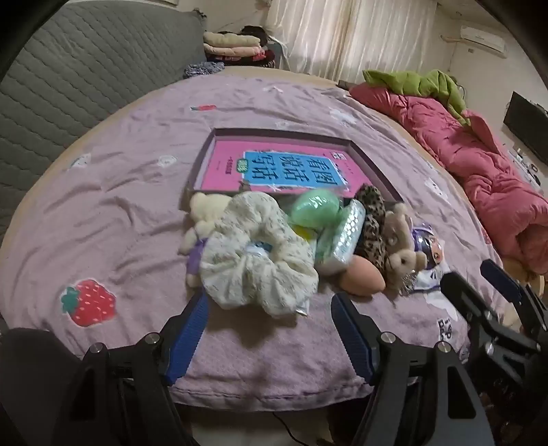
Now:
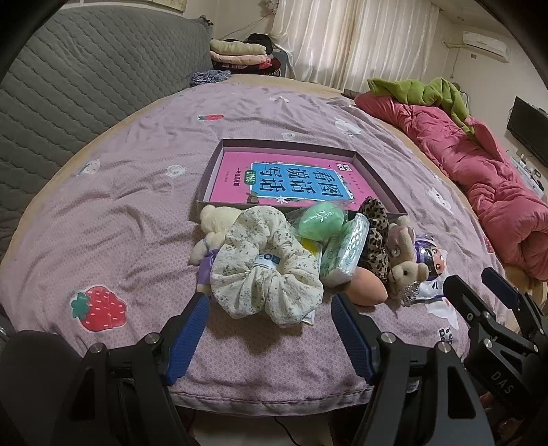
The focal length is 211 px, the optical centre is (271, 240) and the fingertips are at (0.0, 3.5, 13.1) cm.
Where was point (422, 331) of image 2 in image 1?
[421, 322]
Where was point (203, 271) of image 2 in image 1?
[192, 261]
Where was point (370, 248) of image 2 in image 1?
[367, 236]
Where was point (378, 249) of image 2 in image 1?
[375, 237]
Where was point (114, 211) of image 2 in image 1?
[105, 203]
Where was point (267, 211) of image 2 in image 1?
[258, 197]
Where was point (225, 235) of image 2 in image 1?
[215, 223]
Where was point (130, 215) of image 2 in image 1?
[120, 206]
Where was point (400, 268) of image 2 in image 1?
[398, 257]
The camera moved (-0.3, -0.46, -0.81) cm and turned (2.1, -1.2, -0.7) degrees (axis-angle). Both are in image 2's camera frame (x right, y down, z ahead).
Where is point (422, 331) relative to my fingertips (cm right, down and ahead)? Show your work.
Match in image 1: (421, 322)
Lens distortion: too large to triangulate
Estimated depth ~ 18.6 cm
Right of the camera ~ 18.0 cm
Down from the camera ~ 10.9 cm
Offset = (right, down, depth) - fingertips = (18.0, 10.9, 18.6) - (0.0, 3.5, 13.1) = (18.0, 7.4, 5.5) cm
Between the fingers? no
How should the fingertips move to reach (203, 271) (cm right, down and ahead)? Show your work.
Match in image 1: (192, 261)
Lens distortion: small
Corrected for the turn = (192, 261) rotated by (-2.1, 1.2, 0.7) degrees = (196, 268)
Disparity in x = 196 - 203 = -7 px, too small to triangulate
Estimated depth ~ 19.8 cm
Right of the camera ~ -6.7 cm
Down from the camera ~ 3.1 cm
Offset = (right, down, depth) - fingertips = (-6.7, 3.1, 19.8) - (0.0, 3.5, 13.1) = (-6.7, -0.4, 6.7) cm
Between the fingers? no
